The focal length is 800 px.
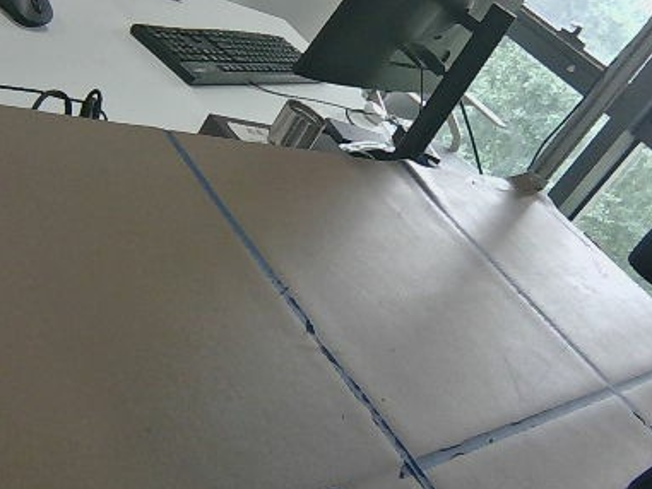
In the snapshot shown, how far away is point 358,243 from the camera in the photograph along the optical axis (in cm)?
82.4

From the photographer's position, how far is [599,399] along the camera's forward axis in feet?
2.827

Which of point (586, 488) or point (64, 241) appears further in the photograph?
point (586, 488)

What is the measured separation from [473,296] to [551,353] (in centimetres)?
10.5

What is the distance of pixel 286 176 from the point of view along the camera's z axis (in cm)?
85.6

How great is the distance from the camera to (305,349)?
2.051ft

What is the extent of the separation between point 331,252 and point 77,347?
329 millimetres

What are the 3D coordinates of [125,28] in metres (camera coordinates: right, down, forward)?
(-0.306, -0.331, 1.201)

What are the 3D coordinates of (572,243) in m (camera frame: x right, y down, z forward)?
(0.392, -0.002, 1.266)

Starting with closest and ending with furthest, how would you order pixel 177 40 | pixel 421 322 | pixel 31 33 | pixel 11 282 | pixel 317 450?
pixel 11 282
pixel 317 450
pixel 421 322
pixel 31 33
pixel 177 40

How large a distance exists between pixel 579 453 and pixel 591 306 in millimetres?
379

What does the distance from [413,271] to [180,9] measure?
31.91 inches

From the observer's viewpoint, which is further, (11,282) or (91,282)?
(91,282)

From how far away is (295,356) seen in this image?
61.2 cm

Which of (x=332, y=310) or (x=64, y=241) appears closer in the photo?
(x=64, y=241)

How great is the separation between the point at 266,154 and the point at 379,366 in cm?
30.8

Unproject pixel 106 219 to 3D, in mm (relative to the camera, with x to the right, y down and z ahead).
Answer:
(-168, -19, 609)

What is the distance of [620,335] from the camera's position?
105.5cm

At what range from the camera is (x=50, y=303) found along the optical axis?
508 millimetres

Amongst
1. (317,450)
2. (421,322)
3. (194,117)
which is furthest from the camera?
(194,117)

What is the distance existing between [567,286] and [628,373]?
16.0 centimetres

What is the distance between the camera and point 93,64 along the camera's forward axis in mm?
1042

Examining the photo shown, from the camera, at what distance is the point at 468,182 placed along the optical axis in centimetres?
121.8
